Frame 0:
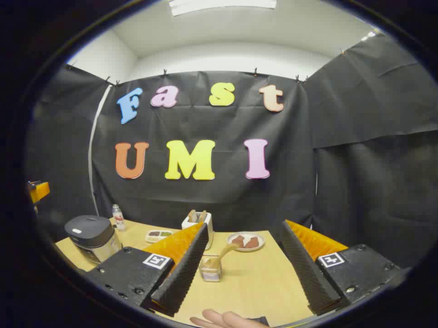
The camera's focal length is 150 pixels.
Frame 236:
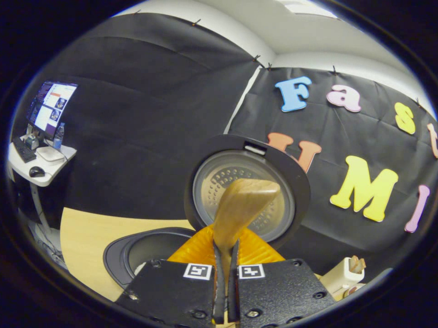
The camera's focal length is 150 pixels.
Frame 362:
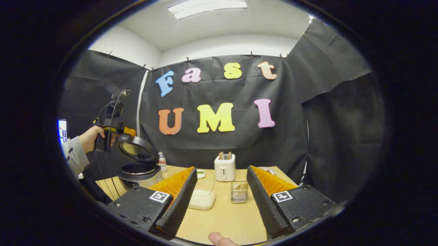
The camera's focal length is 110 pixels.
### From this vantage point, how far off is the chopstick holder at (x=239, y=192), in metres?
0.364 metres.

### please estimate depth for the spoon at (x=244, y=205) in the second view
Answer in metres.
0.081 metres.

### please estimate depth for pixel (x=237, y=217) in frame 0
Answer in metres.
0.938 metres.

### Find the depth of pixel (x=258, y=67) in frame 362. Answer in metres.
1.030 metres.

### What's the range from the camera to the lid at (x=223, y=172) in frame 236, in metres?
0.221 metres.

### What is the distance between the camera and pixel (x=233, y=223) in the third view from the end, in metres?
0.936 metres.

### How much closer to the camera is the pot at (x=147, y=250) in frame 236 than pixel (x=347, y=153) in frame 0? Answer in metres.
0.420 metres.

